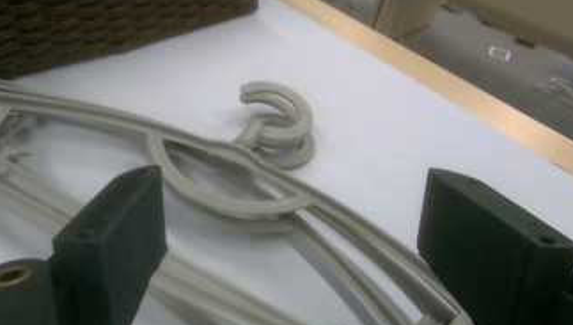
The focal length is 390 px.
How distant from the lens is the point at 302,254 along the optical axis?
247 mm

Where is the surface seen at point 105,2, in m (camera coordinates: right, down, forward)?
(-0.161, -0.142, 0.329)

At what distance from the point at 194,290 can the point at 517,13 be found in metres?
1.614

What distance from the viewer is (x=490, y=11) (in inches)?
58.14

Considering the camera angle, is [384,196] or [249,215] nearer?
[249,215]

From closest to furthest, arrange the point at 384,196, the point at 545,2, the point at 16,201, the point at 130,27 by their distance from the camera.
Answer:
the point at 16,201 → the point at 384,196 → the point at 130,27 → the point at 545,2

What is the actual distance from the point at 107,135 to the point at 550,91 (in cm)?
211.0

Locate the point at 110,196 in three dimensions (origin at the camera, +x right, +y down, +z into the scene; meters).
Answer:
(-0.038, 0.007, 0.080)

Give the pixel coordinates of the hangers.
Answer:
(236, 190)

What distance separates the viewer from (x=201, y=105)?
1.091ft

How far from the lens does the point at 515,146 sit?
14.65 inches

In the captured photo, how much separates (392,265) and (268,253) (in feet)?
0.243

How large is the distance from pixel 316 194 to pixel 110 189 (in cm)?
18.0

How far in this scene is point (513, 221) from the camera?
78 millimetres

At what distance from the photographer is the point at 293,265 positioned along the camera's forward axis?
0.790 feet

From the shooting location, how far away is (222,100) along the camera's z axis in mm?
343

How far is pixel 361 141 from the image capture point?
0.337 m

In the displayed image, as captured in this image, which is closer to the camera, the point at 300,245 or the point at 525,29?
the point at 300,245

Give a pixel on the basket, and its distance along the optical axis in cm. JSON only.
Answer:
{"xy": [61, 4], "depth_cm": 30.4}
